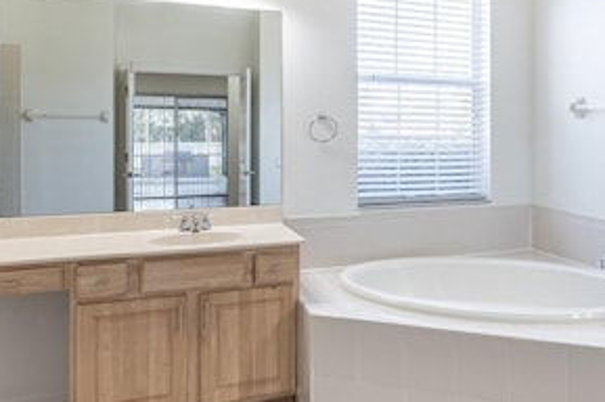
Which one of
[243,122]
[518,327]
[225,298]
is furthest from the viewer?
[243,122]

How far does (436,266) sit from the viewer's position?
3.16 meters

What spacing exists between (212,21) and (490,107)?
1753 mm

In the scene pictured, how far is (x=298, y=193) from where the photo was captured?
10.3 feet

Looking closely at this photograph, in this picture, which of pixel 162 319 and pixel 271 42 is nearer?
pixel 162 319

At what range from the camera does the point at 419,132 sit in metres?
3.33

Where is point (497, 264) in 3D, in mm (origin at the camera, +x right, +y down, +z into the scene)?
(1129, 360, 3156)

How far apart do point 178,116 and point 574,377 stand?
2186mm

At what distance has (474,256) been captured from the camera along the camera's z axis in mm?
3380

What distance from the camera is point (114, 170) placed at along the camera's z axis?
292cm

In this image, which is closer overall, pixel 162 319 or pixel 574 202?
pixel 162 319

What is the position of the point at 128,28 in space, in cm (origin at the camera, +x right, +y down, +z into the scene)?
(-84, -87, 286)

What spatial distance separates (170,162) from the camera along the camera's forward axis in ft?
9.82

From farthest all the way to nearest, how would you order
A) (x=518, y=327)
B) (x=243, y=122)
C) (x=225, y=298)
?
(x=243, y=122)
(x=225, y=298)
(x=518, y=327)

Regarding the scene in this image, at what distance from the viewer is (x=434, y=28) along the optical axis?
3.25 metres

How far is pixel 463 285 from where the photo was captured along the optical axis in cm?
318

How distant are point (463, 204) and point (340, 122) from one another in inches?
37.5

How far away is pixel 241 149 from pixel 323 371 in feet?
4.00

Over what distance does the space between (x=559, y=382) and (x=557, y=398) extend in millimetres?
63

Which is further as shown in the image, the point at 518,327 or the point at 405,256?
the point at 405,256

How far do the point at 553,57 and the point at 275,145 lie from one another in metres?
1.78

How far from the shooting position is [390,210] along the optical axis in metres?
3.25

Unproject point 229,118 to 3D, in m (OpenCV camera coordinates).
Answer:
(-0.37, -0.45, 3.03)
